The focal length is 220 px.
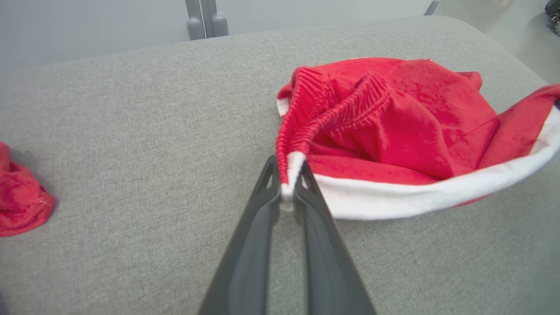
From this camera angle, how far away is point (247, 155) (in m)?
0.210

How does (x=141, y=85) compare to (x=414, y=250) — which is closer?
(x=414, y=250)

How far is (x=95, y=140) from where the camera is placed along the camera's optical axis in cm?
20.1

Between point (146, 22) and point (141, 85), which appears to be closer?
point (141, 85)

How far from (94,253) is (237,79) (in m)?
0.219

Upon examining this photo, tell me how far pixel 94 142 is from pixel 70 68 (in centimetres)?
14.3

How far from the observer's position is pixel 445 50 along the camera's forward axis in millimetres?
379

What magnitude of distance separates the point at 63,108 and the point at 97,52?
43.1 cm

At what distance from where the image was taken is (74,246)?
0.155m

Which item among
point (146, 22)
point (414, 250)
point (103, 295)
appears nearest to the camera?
point (103, 295)

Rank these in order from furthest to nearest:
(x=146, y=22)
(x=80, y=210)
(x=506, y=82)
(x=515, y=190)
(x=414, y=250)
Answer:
(x=146, y=22) > (x=506, y=82) > (x=515, y=190) > (x=414, y=250) > (x=80, y=210)

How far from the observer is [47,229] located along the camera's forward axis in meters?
0.158

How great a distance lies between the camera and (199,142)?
8.34 inches

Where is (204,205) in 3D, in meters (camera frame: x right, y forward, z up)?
(-0.064, 0.181, -0.047)

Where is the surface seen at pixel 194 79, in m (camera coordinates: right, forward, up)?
(-0.103, 0.259, 0.085)

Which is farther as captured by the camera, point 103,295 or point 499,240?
point 499,240

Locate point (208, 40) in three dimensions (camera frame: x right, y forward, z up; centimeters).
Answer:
(-10.7, 31.8, 16.4)

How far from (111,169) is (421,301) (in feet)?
0.951

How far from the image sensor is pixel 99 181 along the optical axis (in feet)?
0.594

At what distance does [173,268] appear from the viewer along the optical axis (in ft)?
0.514

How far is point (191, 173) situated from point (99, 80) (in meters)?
0.177

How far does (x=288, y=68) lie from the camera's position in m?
0.289

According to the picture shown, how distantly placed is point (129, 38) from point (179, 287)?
0.625 m
